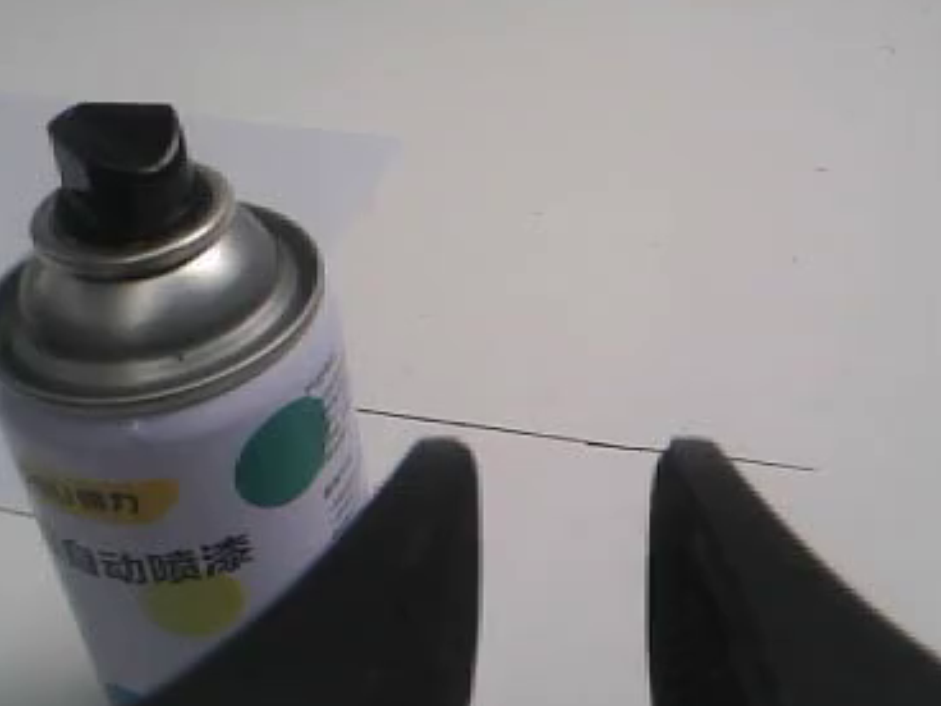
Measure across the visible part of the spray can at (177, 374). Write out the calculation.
Real size ≈ 5.7 cm
Edges: (6, 442), (332, 314)
Size in the image = sqrt((332 - 6)^2 + (442 - 314)^2) = 350 px
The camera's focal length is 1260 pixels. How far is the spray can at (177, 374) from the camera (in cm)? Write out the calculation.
Distance = focal length * real size / size in the image = 1260 * 5.7 / 350 = 20.5 cm
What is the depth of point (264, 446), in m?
0.215
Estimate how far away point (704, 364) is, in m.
0.399
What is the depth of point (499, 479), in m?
0.362
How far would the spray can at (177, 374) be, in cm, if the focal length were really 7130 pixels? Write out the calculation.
Distance = focal length * real size / size in the image = 7130 * 5.7 / 350 = 116.1 cm
